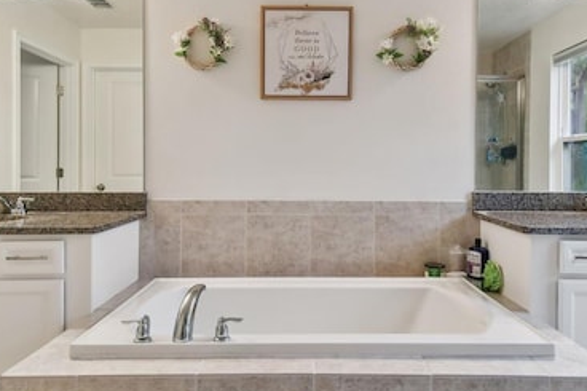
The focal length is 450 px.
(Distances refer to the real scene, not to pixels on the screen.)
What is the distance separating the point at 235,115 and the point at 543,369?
1.68m

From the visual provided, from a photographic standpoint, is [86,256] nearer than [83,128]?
Yes

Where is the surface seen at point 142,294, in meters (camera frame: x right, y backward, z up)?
(-0.65, -1.98, -0.42)

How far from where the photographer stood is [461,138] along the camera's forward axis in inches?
88.8

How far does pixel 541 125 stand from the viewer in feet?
7.35

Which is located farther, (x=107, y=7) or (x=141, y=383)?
(x=107, y=7)

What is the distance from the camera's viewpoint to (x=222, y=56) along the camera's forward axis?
7.30 ft

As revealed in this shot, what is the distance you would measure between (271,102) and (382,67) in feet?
1.95

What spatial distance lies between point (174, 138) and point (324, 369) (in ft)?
4.73

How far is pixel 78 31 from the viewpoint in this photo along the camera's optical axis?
227 centimetres

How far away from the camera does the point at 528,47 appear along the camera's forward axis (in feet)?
7.24

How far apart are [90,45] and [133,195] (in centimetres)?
80

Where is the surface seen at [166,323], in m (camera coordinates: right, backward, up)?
(-0.54, -1.96, -0.54)

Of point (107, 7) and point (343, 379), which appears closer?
point (343, 379)

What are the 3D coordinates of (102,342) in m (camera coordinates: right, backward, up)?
(-0.59, -1.44, -0.45)

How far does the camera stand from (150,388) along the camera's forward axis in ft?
4.32

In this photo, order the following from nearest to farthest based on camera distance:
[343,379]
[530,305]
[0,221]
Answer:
[343,379], [530,305], [0,221]

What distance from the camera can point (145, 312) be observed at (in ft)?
6.11

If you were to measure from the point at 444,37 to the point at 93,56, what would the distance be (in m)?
1.80

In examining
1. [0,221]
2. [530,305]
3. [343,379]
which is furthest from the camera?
[0,221]

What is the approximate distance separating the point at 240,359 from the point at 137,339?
0.33 m

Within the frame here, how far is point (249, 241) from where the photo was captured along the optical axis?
7.60 feet

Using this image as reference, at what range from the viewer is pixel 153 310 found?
75.7 inches
